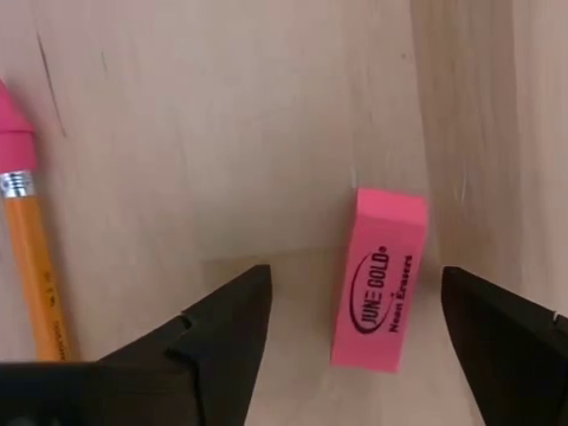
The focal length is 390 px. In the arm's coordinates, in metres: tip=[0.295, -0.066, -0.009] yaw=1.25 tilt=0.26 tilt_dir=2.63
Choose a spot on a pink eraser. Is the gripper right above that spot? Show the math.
Pink eraser: at (380, 281)
Going straight down, the gripper lands at: (360, 280)
Offset right in the image ≈ 0.003 m
Offset up in the image ≈ 0.003 m
Image right, in the arm's axes = (cos(yaw), sin(yaw)) = (cos(1.25), sin(1.25)) = (0.315, 0.949)
Image up, in the arm's axes = (-sin(yaw), cos(yaw)) = (-0.949, 0.315)
Move = offset right × image right + offset up × image up = 0.003 × (0.315, 0.949) + 0.003 × (-0.949, 0.315) = (-0.002, 0.004) m
New position = tip + move = (0.295, -0.066) + (-0.002, 0.004) = (0.293, -0.062) m
Distance to move = √((-0.002)² + 0.004²) = 0.004 m
Lined up (within 0.02 m)? 0.004 < 0.02, so yes
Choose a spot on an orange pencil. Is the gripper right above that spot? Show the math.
Orange pencil: at (23, 238)
Going straight down, the gripper lands at: (360, 280)
Offset right in the image ≈ -0.086 m
Offset up in the image ≈ 0.015 m
Image right, in the arm's axes = (cos(yaw), sin(yaw)) = (cos(1.25), sin(1.25)) = (0.315, 0.949)
Image up, in the arm's axes = (-sin(yaw), cos(yaw)) = (-0.949, 0.315)
Move = offset right × image right + offset up × image up = -0.086 × (0.315, 0.949) + 0.015 × (-0.949, 0.315) = (-0.041, -0.077) m
New position = tip + move = (0.295, -0.066) + (-0.041, -0.077) = (0.254, -0.143) m
Distance to move = √((-0.041)² + (-0.077)²) = 0.087 m
Lined up (within 0.02 m)? 0.087 ≥ 0.02, so no
